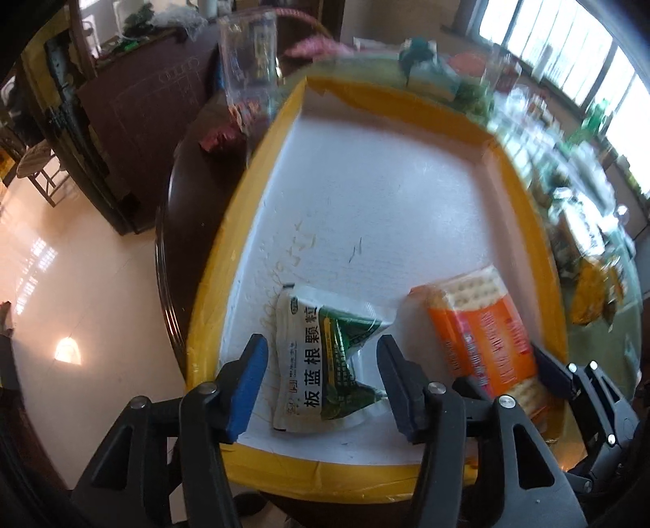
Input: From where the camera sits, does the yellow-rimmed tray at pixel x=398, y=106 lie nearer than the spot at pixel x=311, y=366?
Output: No
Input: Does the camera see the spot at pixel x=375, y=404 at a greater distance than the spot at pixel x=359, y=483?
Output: Yes
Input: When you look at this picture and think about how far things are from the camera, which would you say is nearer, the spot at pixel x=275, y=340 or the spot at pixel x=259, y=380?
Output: The spot at pixel x=259, y=380
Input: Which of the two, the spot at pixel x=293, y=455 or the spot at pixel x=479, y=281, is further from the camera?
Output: The spot at pixel x=479, y=281
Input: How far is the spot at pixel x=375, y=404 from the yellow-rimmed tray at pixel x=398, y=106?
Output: Around 264 mm
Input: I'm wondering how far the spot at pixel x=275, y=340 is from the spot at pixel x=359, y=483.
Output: Around 90 mm
